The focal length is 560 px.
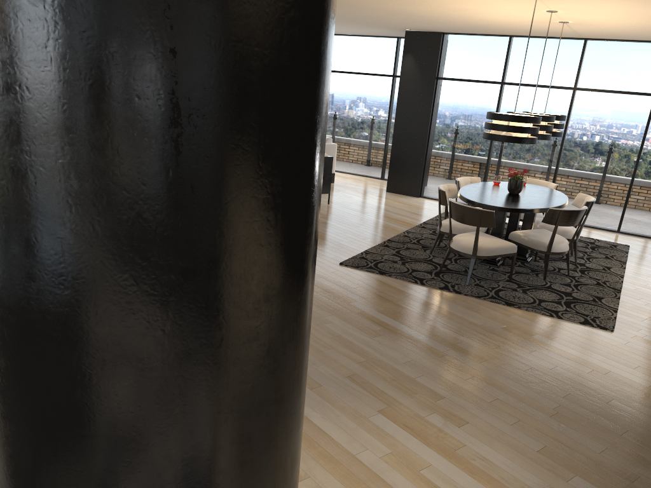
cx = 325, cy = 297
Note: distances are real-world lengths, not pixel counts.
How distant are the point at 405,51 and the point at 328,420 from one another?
8112 millimetres

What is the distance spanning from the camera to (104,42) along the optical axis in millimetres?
887

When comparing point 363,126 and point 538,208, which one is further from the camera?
point 363,126

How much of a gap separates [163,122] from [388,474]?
7.66 ft

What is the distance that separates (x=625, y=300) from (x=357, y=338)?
10.4 ft

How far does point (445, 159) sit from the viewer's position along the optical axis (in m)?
9.85

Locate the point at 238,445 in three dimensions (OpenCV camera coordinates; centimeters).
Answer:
(-19, 33, 123)

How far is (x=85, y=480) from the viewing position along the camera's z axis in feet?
3.92

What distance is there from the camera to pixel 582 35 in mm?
8041

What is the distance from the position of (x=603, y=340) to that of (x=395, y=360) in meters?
1.95

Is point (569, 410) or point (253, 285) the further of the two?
point (569, 410)

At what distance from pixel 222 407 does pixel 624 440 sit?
3.00 m

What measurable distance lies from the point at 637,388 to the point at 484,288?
1.97 m

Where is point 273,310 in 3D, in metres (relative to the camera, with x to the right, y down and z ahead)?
(-0.11, 0.03, 1.16)

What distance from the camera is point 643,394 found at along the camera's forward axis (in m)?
3.89

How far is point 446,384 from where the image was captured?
378 centimetres

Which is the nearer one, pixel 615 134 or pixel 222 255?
pixel 222 255

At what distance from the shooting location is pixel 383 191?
10.5 metres

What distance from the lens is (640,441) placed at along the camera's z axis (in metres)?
3.33

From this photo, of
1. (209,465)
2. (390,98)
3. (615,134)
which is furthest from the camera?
(390,98)

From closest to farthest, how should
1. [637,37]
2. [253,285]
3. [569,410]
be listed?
[253,285] < [569,410] < [637,37]

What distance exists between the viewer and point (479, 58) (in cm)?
912

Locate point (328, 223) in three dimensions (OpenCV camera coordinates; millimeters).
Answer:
(40, -1033, 7787)
